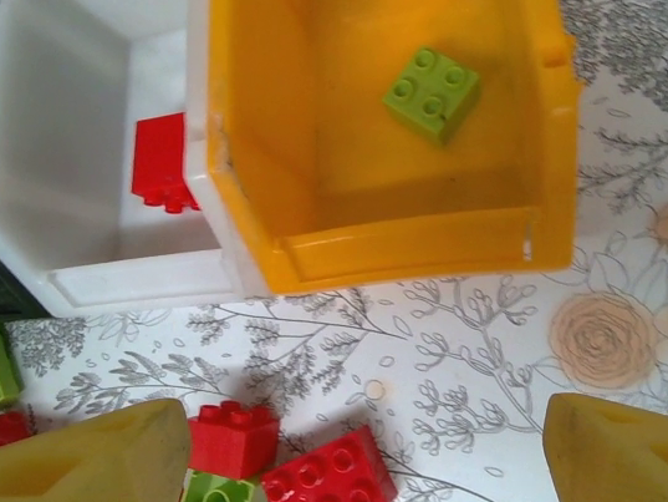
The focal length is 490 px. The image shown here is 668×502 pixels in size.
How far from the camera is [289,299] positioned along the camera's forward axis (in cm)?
24.0

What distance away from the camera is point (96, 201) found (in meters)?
0.267

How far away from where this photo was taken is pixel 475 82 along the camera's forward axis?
0.662 ft

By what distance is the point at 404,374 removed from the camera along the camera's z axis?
0.215 meters

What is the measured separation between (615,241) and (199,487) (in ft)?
0.675

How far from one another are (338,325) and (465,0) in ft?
0.554

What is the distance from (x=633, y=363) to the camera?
18.4 cm

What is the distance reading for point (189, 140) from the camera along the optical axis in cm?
17.9

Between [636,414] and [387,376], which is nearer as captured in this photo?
[636,414]

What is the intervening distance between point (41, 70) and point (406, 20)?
0.182m

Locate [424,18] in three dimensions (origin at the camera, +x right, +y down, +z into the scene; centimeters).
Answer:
(4.5, -11.6, 23.5)

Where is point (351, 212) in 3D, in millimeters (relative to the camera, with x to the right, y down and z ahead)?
(8, -18, 231)

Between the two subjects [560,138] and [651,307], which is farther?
[651,307]

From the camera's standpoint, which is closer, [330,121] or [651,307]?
[651,307]

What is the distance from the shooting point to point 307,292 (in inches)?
7.92

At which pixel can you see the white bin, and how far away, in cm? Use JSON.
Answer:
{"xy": [71, 97], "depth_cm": 25.8}

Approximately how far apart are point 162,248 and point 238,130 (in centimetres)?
11.6

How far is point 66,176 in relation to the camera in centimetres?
25.1
